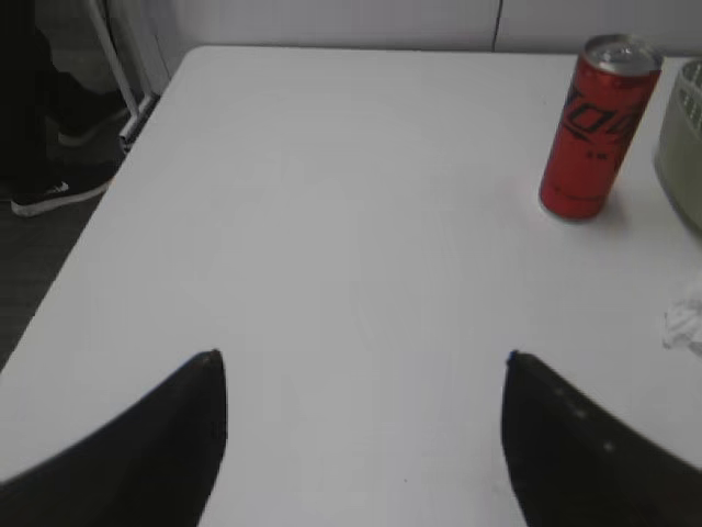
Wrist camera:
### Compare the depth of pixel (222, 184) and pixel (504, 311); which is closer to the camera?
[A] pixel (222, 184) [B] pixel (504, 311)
B

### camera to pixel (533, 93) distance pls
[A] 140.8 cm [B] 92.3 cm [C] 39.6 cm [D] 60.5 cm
D

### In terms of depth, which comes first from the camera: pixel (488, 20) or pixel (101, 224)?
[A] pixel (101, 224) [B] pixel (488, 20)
A

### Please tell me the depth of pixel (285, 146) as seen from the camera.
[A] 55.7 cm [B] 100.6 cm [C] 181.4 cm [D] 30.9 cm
A

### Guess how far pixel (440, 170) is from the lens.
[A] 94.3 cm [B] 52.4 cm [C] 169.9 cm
B

